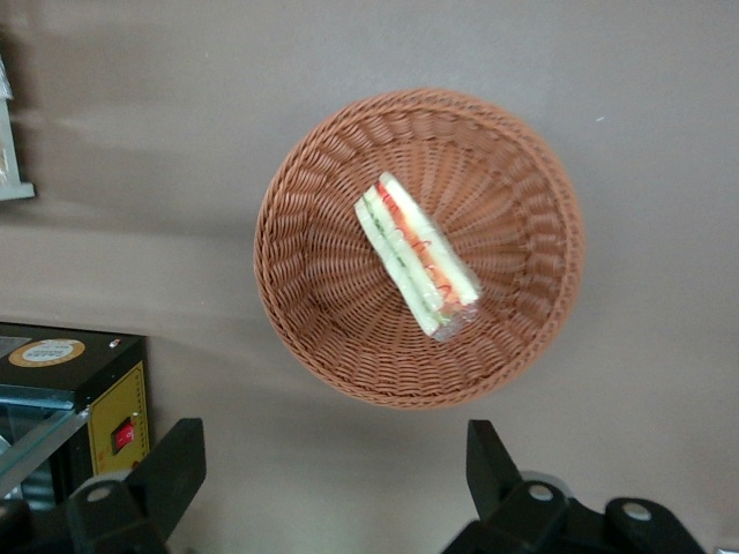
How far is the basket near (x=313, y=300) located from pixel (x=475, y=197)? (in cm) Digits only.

18.9

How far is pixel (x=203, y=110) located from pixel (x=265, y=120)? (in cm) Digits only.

5.9

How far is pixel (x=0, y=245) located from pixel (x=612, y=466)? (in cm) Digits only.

71.9

